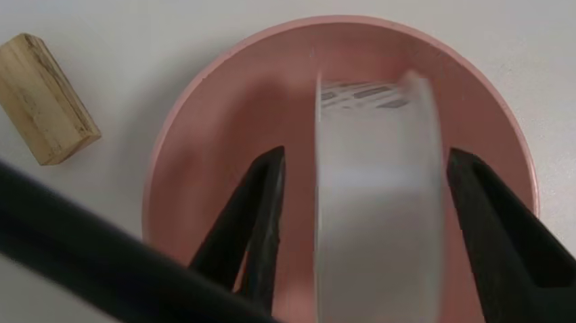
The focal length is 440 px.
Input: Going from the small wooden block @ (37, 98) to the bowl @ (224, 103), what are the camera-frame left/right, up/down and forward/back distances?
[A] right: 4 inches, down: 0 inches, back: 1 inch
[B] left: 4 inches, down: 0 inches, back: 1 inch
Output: [A]
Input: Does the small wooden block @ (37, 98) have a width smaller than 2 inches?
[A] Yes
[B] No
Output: [A]
